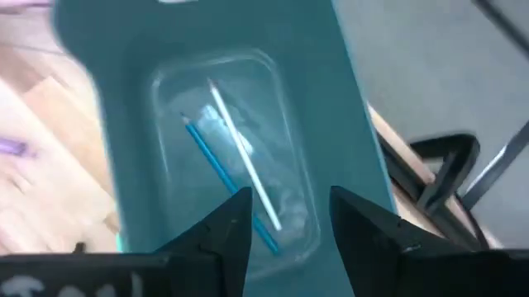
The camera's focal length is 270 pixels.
Measured from the fingertips in the gripper frame, the teal bin at 331,107 lies 1.7 inches to the right, 0.5 inches up and 4.7 inches forward.
